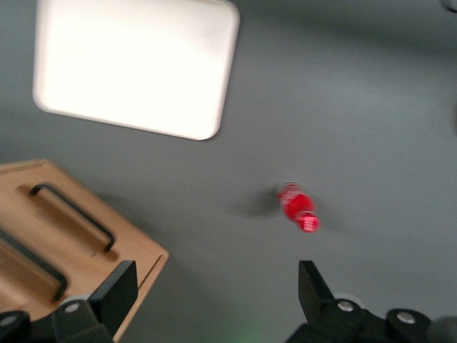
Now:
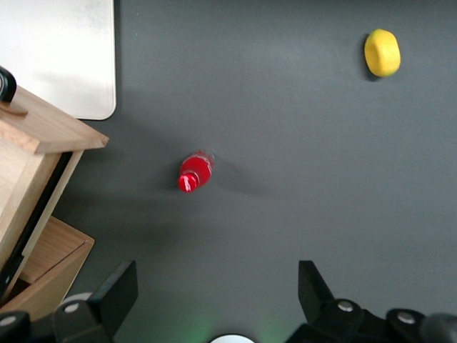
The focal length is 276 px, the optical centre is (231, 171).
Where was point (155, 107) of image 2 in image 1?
[254, 135]
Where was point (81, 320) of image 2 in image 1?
on the gripper
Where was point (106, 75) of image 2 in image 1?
[213, 99]
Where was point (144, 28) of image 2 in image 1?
[258, 61]
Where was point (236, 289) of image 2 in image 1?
[300, 318]
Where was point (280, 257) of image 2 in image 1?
[348, 293]
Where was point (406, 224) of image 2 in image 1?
out of view
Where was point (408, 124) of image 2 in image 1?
out of view
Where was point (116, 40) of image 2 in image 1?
[229, 68]
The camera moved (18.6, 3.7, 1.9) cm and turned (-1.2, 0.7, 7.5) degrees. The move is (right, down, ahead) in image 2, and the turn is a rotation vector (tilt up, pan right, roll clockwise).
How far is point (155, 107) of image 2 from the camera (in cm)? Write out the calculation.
Match in image 1: (254, 135)
Lens distortion: small
With the camera's turn undone = (254, 135) rotated by (1.2, -0.7, -7.5) degrees = (245, 127)
Disparity in x = 245 - 155 = 90 px
Pixels from centre = 245 - 231 = 14 px
Depth = (focal length * move right - pixels from centre * move ahead) / disparity = (276 * 18.6 - 14 * 1.9) / 90 = (5133.6 - 26.6) / 90 = 5107 / 90 = 56.7 cm
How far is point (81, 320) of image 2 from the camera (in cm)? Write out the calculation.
Match in image 1: it moves with the camera, so can't triangulate
Estimated depth: about 9.1 cm
